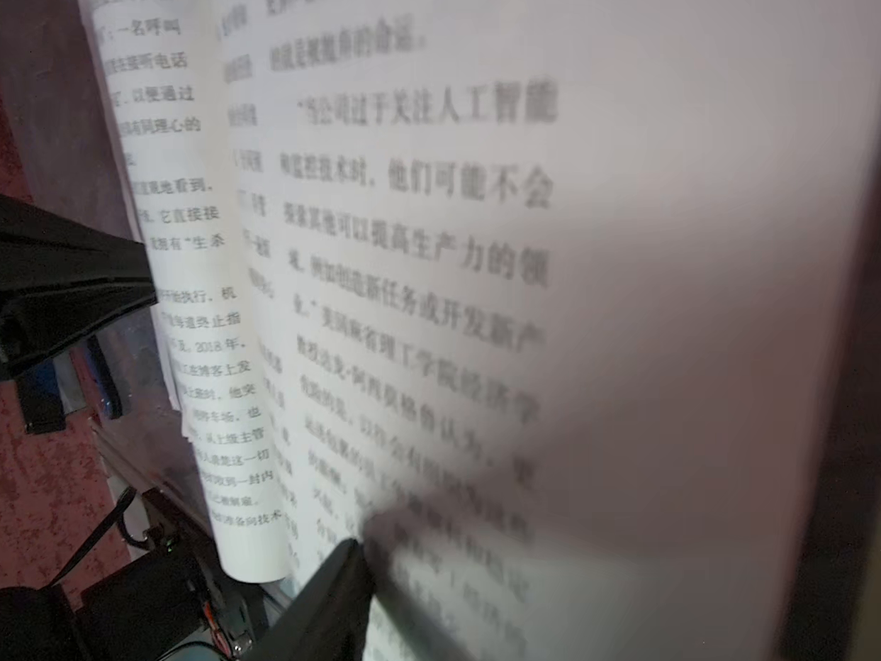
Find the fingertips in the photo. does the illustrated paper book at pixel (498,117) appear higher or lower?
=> higher
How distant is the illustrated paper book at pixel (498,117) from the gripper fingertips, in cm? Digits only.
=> 8.1
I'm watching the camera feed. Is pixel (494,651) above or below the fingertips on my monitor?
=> below
